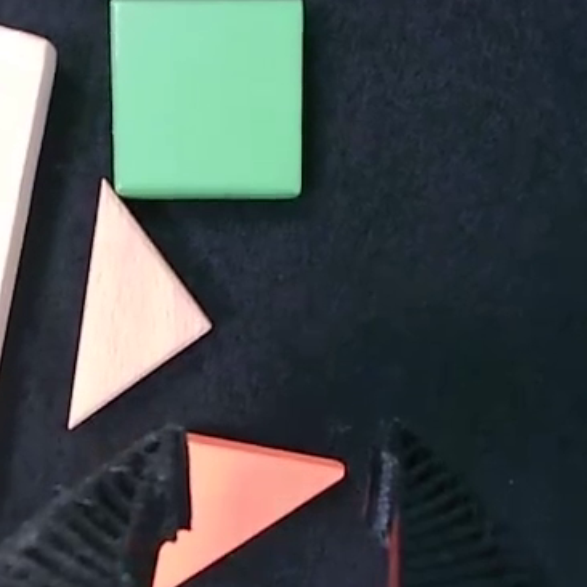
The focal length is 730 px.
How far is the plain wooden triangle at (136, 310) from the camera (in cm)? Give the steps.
True span ~ 2.5 cm
Opposite edges: (83, 303), (209, 321)
Span in pixels = sqrt((209 - 83)**2 + (321 - 303)**2) = 127 px
Distance = focal length * true span / span in pixels = 730 * 2.5 / 127 = 14.4 cm
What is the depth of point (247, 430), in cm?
15.5
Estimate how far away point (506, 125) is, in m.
0.150
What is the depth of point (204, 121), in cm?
13.8
